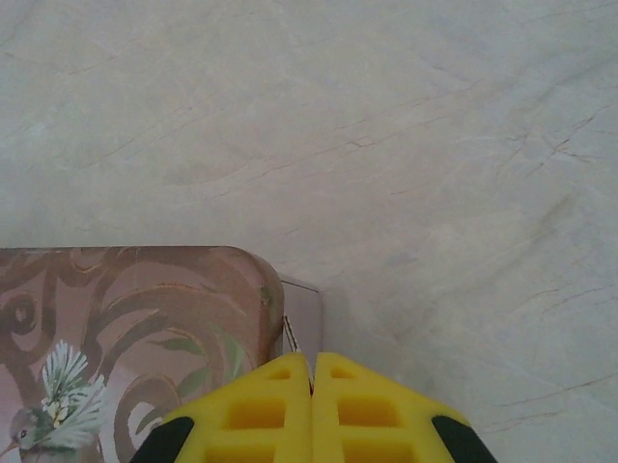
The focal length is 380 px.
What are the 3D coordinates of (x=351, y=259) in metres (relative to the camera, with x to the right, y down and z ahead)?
(0.022, 0.013, 0.177)

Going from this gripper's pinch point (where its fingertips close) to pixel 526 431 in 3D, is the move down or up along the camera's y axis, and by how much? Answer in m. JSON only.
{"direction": "down", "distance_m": 0.043}

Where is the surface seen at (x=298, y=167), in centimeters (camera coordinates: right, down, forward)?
(-0.3, -3.3, 19.2)

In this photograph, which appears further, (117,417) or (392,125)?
(392,125)

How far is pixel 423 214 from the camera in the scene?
173 mm

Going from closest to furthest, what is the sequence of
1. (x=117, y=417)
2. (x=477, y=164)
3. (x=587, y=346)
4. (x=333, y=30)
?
(x=117, y=417) < (x=587, y=346) < (x=477, y=164) < (x=333, y=30)

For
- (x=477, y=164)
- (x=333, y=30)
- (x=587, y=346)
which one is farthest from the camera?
(x=333, y=30)

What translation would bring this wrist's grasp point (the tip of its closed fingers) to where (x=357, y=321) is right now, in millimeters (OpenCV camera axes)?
(22, 5, 77)

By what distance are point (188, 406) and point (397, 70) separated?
0.179 metres

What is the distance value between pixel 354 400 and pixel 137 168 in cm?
19.1

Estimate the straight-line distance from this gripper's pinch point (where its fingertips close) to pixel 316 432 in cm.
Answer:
3.2

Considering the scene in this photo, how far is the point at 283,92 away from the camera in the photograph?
8.00 inches

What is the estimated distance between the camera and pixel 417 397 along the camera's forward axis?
0.070 meters

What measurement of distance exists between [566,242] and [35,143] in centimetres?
29.9

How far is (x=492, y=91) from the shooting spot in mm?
176

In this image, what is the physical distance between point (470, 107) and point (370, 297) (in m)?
0.101

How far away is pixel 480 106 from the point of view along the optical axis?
0.176 m

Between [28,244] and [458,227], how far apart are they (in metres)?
0.240

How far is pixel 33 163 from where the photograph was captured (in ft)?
0.776

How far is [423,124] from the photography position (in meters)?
0.181

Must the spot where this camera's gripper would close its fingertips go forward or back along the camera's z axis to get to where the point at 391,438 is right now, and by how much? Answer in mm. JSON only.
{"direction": "back", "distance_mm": 34}

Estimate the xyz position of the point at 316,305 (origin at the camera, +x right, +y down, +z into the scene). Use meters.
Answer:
(0.005, 0.033, 0.171)

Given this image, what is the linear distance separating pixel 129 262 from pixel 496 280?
0.467 ft

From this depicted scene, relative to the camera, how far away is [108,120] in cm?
22.9

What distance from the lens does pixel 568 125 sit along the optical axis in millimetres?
165

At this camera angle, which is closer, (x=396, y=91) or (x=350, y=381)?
(x=350, y=381)

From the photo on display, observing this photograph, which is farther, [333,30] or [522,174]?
[333,30]
